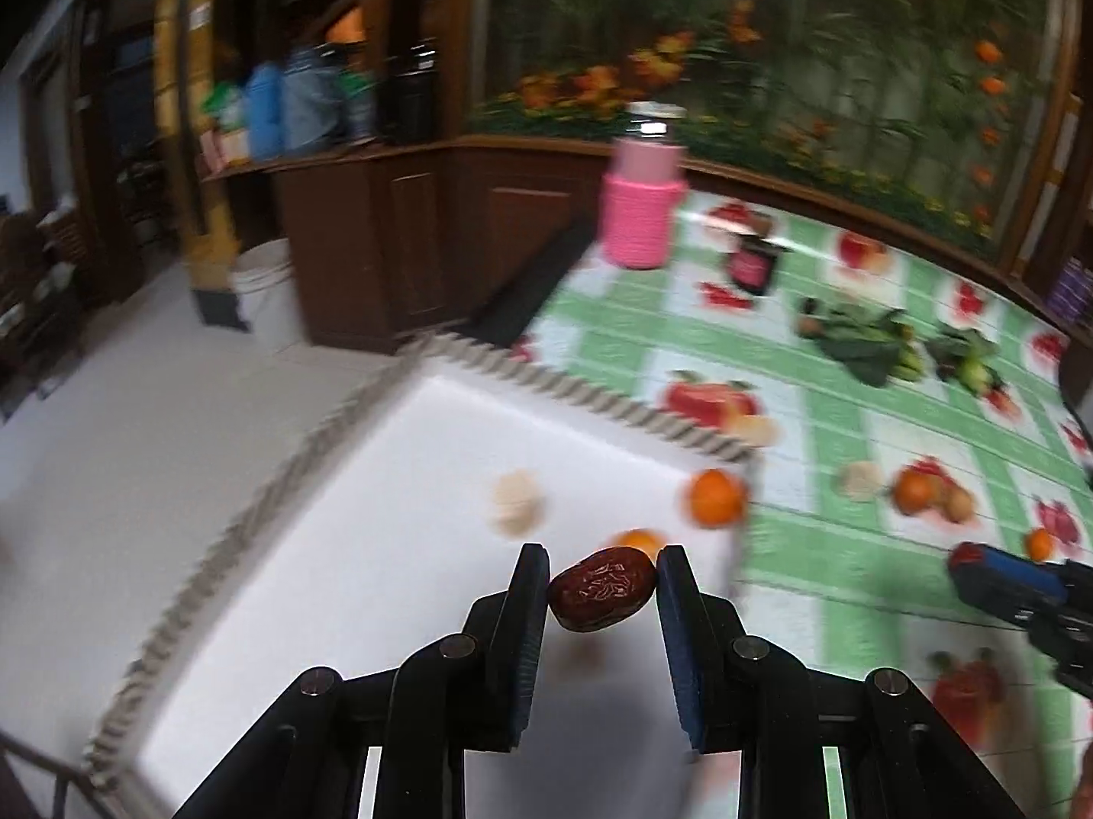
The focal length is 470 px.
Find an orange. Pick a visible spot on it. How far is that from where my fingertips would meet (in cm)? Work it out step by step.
Where the fingertips would meet: pixel (599, 571), depth ≈ 13.1 cm
Orange: pixel (714, 496), depth ≈ 24.9 cm
Ahead = object depth - fingertip depth = 24.9 - 13.1 = 11.8 cm
Right of the fingertips ≈ 6.2 cm
Down from the fingertips ≈ -0.9 cm
Total distance = √(ahead² + right² + down²) = √(11.8² + 6.2² + (-0.9)²) = 13.4 cm
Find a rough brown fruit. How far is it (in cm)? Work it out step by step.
Location: (612, 582)
Opposite edges: (587, 557), (619, 620)
Apparent size = √((619 - 587)² + (620 - 557)²) = 71 px
Actual size ≈ 1.9 cm
Distance = focal length × actual size / apparent size = 470 × 1.9 / 71 = 12.6 cm
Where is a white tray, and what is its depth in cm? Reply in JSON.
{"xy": [375, 561], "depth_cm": 21.2}
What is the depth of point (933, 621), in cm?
23.1
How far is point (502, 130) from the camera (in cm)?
112.0
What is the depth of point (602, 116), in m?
1.068
